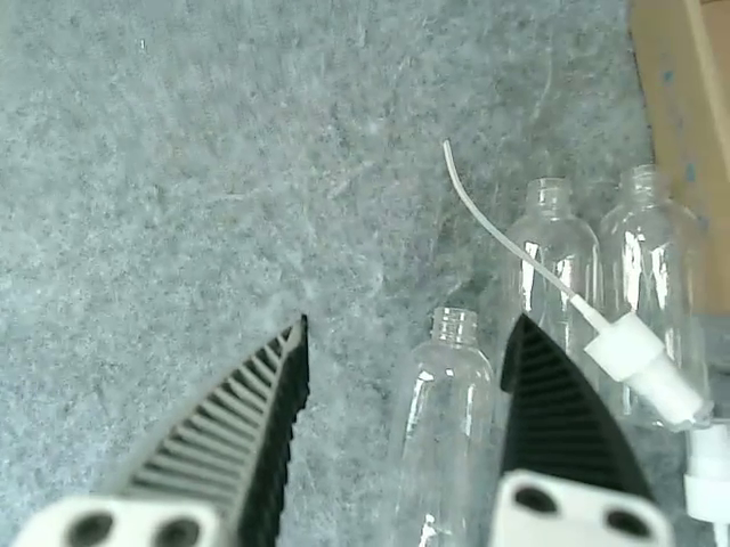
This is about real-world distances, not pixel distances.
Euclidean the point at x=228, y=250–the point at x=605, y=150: 0.19 m
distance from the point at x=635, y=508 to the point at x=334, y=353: 0.18 m
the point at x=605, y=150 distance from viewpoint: 0.24 m
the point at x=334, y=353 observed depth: 0.25 m
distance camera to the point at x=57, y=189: 0.28 m
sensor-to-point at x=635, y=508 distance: 0.07 m
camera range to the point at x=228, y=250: 0.26 m
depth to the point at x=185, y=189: 0.27 m
